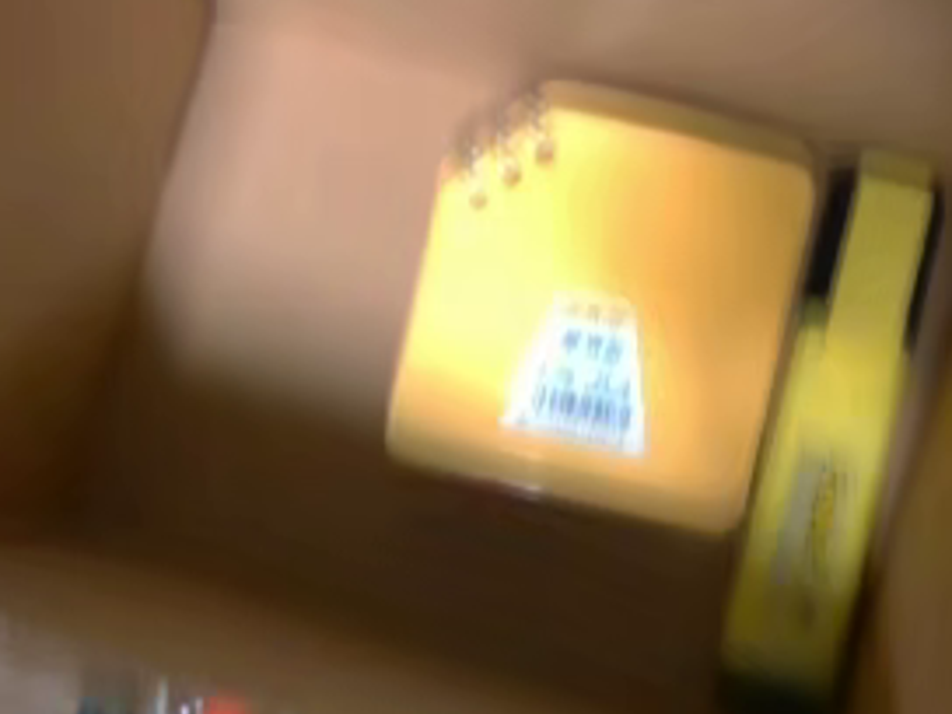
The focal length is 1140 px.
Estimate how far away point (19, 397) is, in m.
0.230
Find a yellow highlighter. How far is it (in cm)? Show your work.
Location: (820, 481)
Opposite edges: (772, 424), (891, 451)
Size in pixels = sqrt((891 - 772)^2 + (451 - 424)^2) = 122 px
True size ≈ 2.6 cm
Depth = focal length * true size / size in pixels = 1140 * 2.6 / 122 = 24.3 cm
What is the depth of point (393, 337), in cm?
25.9
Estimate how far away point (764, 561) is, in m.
0.245
